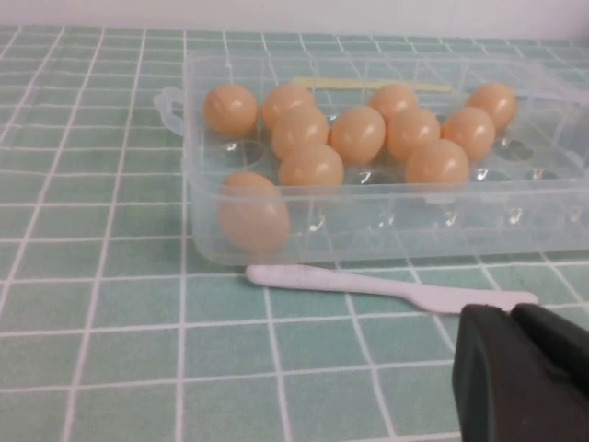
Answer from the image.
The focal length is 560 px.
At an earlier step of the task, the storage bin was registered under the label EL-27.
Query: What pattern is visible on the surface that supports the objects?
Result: The surface bears a grid of pale lines that form rectangles.
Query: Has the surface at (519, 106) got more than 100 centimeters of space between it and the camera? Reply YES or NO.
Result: NO
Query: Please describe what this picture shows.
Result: A clear plastic container holding several brown, egg-like objects rests on a green surface, with a slender pale pink implement in front of it and part of a dark gripper at the lower right.
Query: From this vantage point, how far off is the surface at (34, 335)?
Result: approximately 29.2 centimeters
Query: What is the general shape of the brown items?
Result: Rounded, like eggs
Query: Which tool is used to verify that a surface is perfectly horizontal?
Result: A spirit level
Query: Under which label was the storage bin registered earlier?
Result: The storage bin was registered under the label EL-27.
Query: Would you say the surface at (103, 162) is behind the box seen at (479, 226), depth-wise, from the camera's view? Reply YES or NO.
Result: YES
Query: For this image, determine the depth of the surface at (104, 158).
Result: approximately 44.6 centimeters
